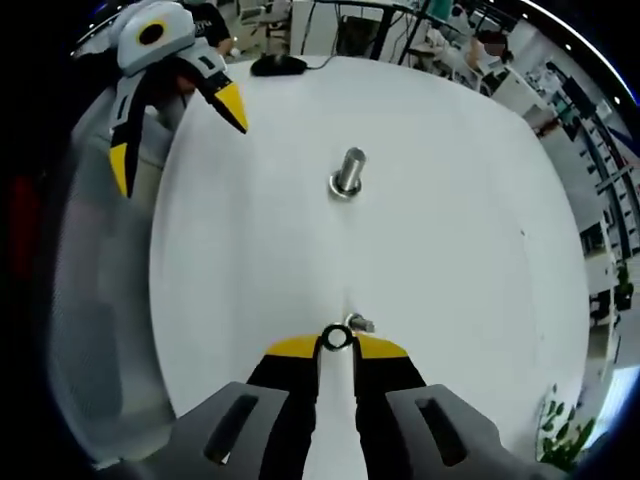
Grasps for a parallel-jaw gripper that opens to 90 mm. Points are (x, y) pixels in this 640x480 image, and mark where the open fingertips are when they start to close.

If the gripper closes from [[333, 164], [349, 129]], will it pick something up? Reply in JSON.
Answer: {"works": false, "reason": "finger_hits_object"}

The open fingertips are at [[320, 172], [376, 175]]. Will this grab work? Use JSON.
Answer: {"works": true}

